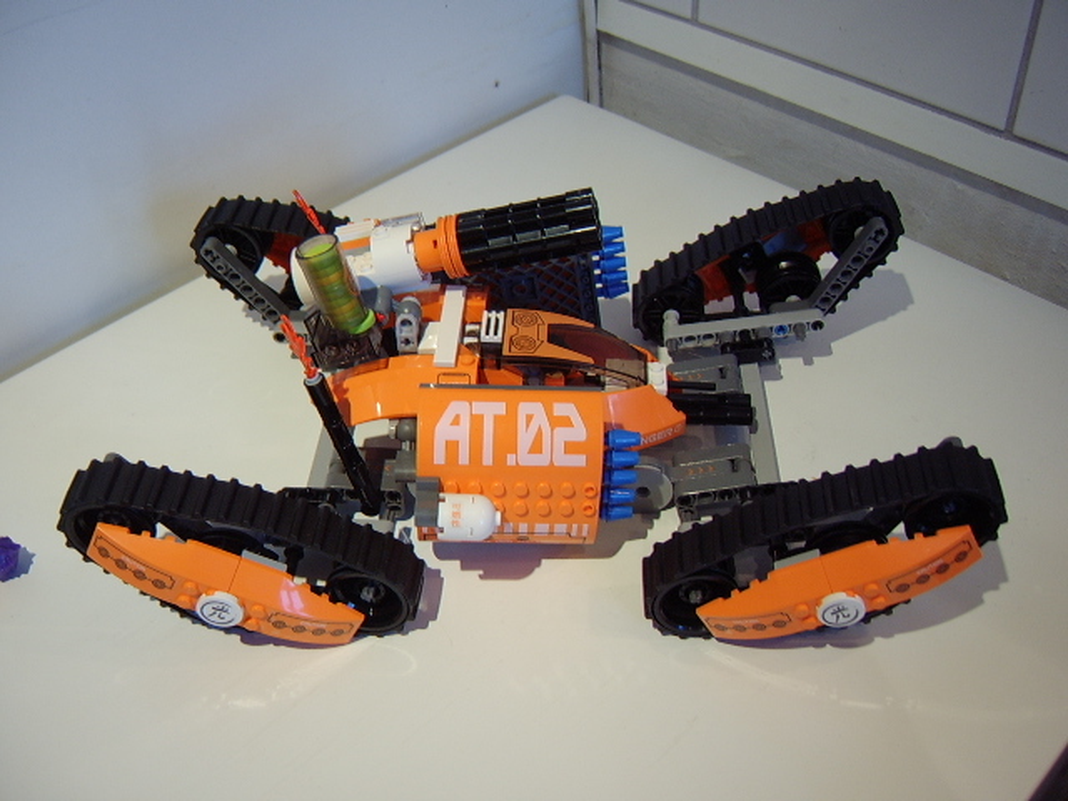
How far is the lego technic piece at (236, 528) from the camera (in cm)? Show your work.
Edge pixels: (59, 511), (418, 603)
Physical span ≈ 13.6 cm
Span in pixels = √((418 - 59)² + (603 - 511)²) = 371 px
Focal length ≈ 960 px
Distance from the camera = focal length × physical span / span in pixels = 960 × 13.6 / 371 = 35.2 cm
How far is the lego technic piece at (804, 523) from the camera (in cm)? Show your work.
Edge pixels: (643, 601), (1007, 509)
Physical span ≈ 13.4 cm
Span in pixels = √((1007 - 643)² + (601 - 509)²) = 375 px
Distance from the camera = focal length × physical span / span in pixels = 960 × 13.4 / 375 = 34.3 cm
